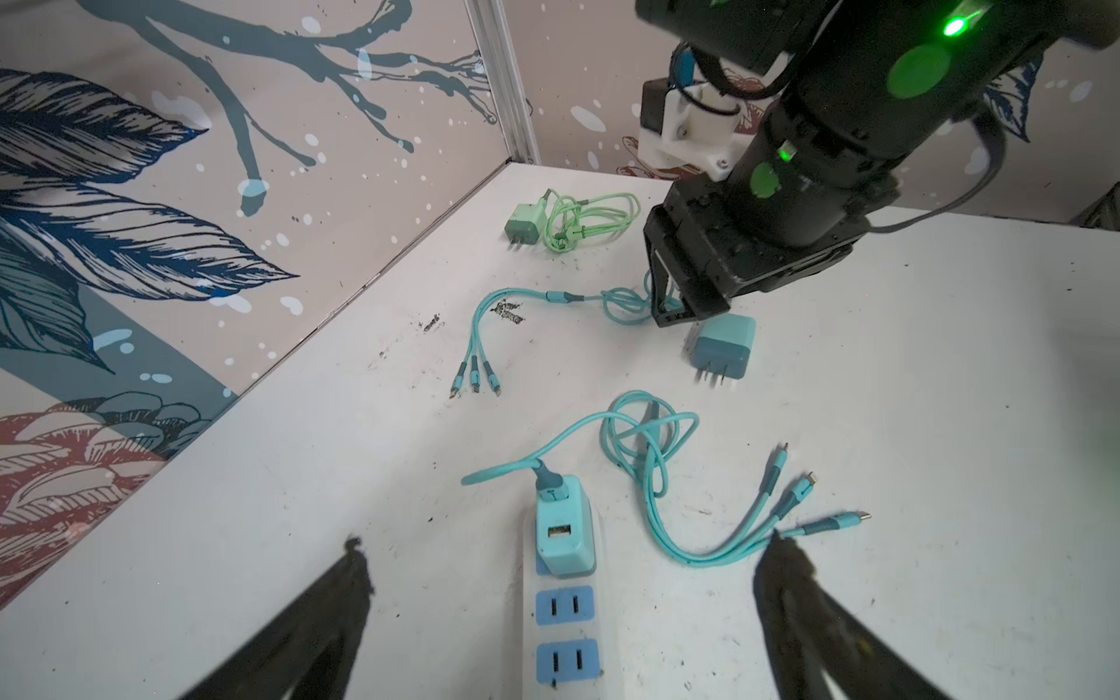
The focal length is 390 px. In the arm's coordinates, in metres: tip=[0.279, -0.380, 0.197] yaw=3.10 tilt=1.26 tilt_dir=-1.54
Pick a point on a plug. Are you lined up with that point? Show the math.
Plug: at (721, 353)
Spot straight below the gripper: (620, 672)
Error right in the picture ≈ 0.105 m
Error up in the picture ≈ 0.189 m
Picture right, in the arm's axes = (cos(yaw), sin(yaw)) = (cos(3.10), sin(3.10)) = (-0.999, 0.042)
Picture up, in the arm's axes = (-sin(yaw), cos(yaw)) = (-0.042, -0.999)
Move = error right × picture right + error up × picture up = 0.105 × (-0.999, 0.042) + 0.189 × (-0.042, -0.999) = (-0.113, -0.184) m
Target = tip + move = (0.279, -0.380) + (-0.113, -0.184) = (0.166, -0.564) m
Length of the move = √((-0.113)² + (-0.184)²) = 0.216 m
Lined up (within 0.02 m)? 0.216 ≥ 0.02, so no
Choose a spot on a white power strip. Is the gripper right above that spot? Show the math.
White power strip: at (569, 654)
Spot straight below the gripper: (620, 672)
Error right in the picture ≈ -0.026 m
Error up in the picture ≈ 0.008 m
Picture right, in the arm's axes = (cos(yaw), sin(yaw)) = (cos(3.10), sin(3.10)) = (-0.999, 0.042)
Picture up, in the arm's axes = (-sin(yaw), cos(yaw)) = (-0.042, -0.999)
Move = error right × picture right + error up × picture up = -0.026 × (-0.999, 0.042) + 0.008 × (-0.042, -0.999) = (0.026, -0.009) m
Target = tip + move = (0.279, -0.380) + (0.026, -0.009) = (0.305, -0.389) m
Length of the move = √(0.026² + (-0.009)²) = 0.028 m
Lined up (within 0.02 m)? 0.028 ≥ 0.02, so no
